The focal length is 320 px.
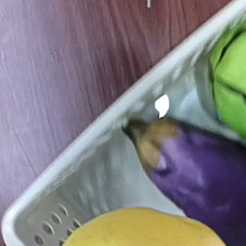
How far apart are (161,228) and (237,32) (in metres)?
0.13

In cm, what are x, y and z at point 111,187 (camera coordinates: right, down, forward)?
(-0.9, 4.8, 23.4)

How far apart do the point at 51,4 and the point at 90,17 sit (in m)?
0.03

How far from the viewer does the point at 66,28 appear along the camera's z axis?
0.23 metres

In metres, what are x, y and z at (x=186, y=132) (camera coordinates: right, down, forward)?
(0.036, 0.005, 0.176)

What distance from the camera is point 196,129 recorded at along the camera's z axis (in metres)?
0.18

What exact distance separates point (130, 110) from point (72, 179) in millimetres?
99

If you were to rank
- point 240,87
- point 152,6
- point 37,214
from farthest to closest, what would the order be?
1. point 152,6
2. point 37,214
3. point 240,87

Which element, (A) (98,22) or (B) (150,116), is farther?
(A) (98,22)

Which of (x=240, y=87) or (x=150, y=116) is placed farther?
(x=150, y=116)

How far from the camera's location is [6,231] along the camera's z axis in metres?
0.16

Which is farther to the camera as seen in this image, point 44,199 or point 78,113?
point 78,113

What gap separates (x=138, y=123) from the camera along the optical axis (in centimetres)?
19.1

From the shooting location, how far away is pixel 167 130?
0.18 m

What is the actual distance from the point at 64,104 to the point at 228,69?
0.412ft

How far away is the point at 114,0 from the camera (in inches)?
8.89

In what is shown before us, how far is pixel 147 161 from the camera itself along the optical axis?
180 millimetres

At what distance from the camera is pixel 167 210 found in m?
0.23

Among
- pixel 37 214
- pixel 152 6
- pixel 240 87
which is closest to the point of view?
pixel 240 87

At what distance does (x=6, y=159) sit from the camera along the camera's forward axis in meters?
0.24

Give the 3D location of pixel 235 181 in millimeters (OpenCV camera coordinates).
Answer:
(60, 31, 160)

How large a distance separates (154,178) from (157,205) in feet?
0.20

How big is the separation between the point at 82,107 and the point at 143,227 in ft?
0.56
